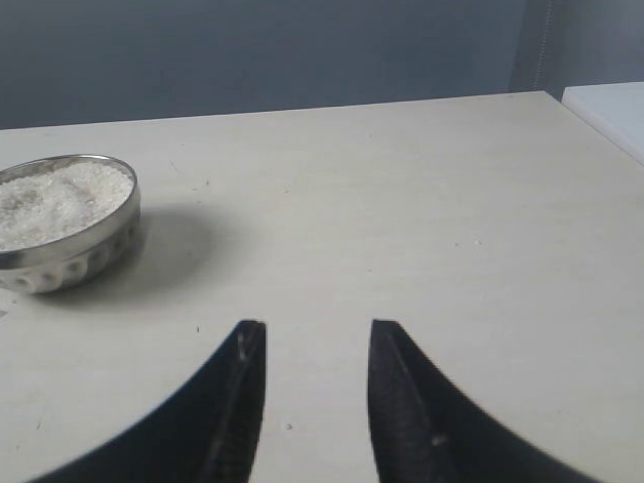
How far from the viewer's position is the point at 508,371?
12.89 inches

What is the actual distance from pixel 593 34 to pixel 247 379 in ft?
3.585

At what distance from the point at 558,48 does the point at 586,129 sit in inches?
18.07

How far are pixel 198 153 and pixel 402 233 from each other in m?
0.272

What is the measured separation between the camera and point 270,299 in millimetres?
386

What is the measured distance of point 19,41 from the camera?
0.857 metres

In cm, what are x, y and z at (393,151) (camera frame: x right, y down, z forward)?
(8.1, -10.3, 57.3)

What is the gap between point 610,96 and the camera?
63.9 cm

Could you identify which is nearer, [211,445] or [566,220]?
[211,445]

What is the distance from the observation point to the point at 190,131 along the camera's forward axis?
63.4 cm

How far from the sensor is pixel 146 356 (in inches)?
13.63

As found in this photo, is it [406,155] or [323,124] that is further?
[323,124]

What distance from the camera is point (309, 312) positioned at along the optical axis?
374 mm

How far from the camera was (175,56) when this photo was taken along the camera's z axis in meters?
0.893

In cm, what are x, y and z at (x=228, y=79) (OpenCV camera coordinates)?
(-17.3, -30.0, 92.6)

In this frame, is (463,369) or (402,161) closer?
(463,369)

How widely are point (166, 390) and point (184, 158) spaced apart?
1.050 ft

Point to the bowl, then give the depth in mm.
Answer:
(61, 225), 372 mm
